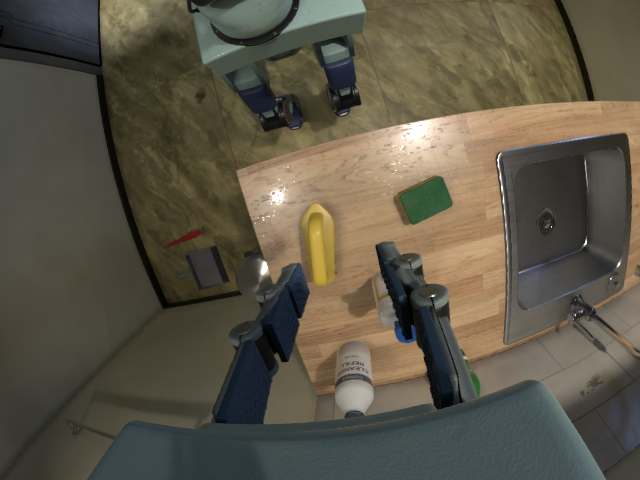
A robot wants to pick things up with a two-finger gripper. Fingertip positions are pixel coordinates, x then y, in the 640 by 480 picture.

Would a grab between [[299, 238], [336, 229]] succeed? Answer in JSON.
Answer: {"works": true}

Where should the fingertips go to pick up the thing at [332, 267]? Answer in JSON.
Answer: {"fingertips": [[300, 245], [337, 248]]}

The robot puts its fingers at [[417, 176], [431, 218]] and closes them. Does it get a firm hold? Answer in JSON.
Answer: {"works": true}

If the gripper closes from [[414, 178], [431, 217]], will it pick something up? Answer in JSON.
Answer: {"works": true}

